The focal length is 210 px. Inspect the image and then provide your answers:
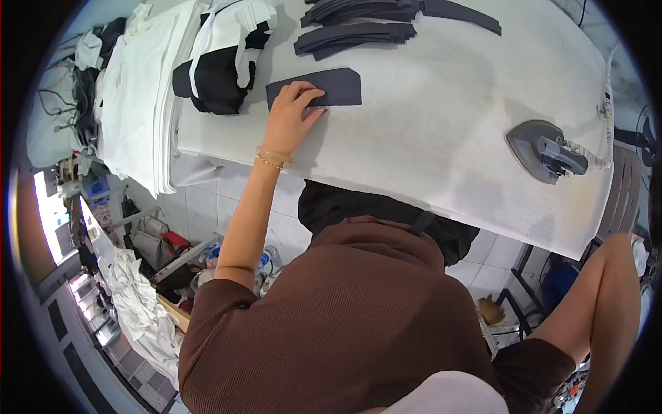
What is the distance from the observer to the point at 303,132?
327 millimetres

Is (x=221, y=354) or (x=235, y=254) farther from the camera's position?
(x=235, y=254)

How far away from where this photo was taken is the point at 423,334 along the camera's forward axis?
0.16 meters

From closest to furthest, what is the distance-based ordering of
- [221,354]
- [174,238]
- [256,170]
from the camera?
[221,354] → [256,170] → [174,238]

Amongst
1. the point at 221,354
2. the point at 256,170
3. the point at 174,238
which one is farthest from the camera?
the point at 174,238

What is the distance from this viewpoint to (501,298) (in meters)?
1.22

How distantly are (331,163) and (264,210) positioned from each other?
149 millimetres

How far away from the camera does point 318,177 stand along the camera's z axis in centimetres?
40.6

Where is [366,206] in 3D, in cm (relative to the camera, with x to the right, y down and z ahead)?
(4.9, 0.0, 40.2)

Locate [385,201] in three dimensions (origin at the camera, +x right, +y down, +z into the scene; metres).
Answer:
(0.085, -0.010, 0.403)

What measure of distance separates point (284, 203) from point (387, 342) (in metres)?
1.18

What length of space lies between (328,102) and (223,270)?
1.146 ft

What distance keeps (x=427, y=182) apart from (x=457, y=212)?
0.300 feet

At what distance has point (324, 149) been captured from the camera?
0.39 meters

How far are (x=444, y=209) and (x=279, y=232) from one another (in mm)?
1147

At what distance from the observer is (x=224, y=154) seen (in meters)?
0.41

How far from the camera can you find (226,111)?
36.0 cm

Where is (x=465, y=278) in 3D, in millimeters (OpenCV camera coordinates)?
(860, 495, 1230)

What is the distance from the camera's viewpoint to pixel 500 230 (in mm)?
371

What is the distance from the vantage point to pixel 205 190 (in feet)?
4.54

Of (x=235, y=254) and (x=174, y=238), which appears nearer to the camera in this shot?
(x=235, y=254)

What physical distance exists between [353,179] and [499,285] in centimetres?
159.0
